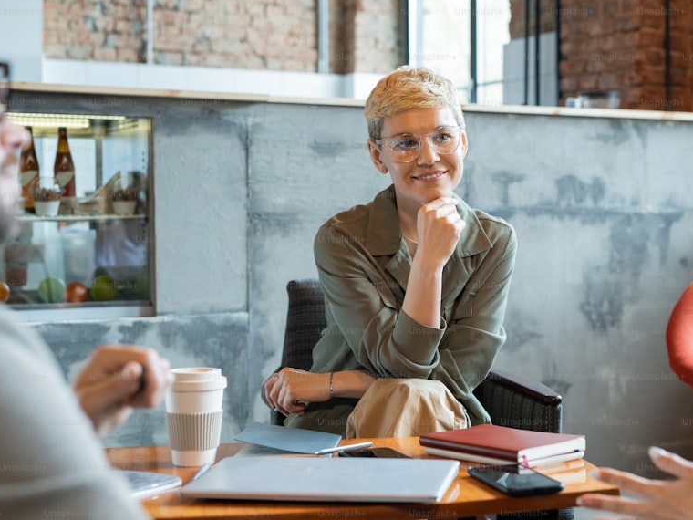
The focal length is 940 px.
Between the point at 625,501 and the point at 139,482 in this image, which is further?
the point at 139,482

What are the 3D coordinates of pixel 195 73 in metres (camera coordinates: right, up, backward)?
(-1.16, 1.44, -7.27)

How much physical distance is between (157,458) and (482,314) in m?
0.84

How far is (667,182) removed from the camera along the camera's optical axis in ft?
11.8

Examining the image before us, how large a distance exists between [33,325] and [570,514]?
5.34ft

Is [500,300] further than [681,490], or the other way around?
[500,300]

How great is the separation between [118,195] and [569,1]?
11.1ft

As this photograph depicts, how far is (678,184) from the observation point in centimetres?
363

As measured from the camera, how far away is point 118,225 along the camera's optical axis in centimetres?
291

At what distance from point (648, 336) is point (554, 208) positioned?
0.67m

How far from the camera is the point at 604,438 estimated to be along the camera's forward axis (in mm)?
3579

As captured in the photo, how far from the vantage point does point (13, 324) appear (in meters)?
0.70

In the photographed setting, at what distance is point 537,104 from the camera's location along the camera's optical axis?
212 inches

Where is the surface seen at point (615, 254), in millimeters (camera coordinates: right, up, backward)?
(1034, 19, -3567)

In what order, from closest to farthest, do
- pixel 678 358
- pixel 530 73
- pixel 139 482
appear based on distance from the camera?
1. pixel 139 482
2. pixel 678 358
3. pixel 530 73

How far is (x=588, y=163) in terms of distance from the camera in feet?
11.5

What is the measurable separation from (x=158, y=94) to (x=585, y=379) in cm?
189

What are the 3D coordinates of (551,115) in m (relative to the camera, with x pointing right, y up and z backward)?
(0.75, 0.53, -3.42)

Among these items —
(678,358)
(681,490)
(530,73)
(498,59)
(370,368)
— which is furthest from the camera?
(498,59)

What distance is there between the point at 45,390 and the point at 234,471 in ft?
2.29

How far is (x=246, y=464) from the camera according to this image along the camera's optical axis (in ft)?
4.54

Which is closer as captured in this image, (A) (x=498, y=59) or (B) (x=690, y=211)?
(B) (x=690, y=211)

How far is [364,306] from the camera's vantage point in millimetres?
2065
